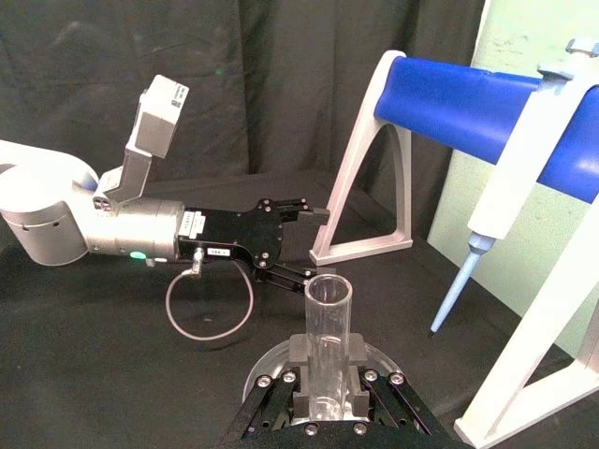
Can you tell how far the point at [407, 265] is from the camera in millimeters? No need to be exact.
537
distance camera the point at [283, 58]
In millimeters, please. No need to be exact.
716
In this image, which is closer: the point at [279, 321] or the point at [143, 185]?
point at [143, 185]
